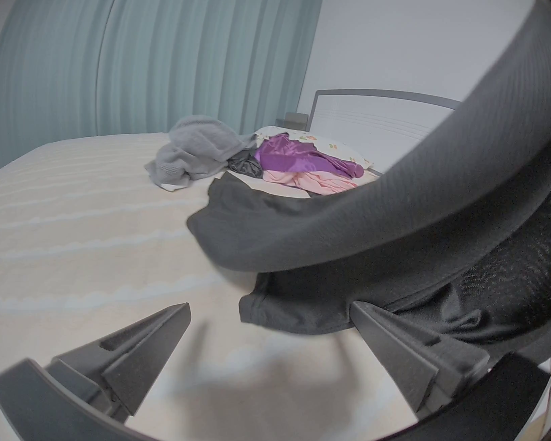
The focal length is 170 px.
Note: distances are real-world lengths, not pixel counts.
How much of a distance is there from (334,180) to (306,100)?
52.65 inches

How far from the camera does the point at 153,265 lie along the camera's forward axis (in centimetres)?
14.3

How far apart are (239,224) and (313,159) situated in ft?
0.932

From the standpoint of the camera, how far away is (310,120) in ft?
4.087

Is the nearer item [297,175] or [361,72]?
[297,175]

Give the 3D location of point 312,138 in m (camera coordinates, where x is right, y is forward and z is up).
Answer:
(0.171, 0.741, 0.371)

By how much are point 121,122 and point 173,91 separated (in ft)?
1.549

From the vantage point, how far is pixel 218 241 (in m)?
0.158

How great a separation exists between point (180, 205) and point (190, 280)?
0.461 ft

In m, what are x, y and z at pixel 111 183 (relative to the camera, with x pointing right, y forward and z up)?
(-0.313, 0.252, 0.072)

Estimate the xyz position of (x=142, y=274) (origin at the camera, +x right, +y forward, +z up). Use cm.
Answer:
(-12.1, 13.1, -5.0)

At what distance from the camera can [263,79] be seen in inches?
48.71

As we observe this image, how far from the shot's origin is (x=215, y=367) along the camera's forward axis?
0.288ft

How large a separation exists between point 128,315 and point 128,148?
0.660 m

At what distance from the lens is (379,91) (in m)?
0.715

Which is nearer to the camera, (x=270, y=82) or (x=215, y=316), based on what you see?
(x=215, y=316)

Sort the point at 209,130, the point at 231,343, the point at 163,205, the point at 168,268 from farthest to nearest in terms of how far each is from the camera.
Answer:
the point at 209,130, the point at 163,205, the point at 168,268, the point at 231,343

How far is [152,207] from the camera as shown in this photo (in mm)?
219

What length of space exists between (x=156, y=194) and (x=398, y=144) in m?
0.939

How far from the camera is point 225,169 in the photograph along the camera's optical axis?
16.48 inches

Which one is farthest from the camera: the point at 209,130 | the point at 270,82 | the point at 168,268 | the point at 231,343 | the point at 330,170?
the point at 270,82

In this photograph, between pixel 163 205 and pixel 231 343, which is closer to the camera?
pixel 231 343

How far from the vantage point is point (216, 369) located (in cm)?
8.7
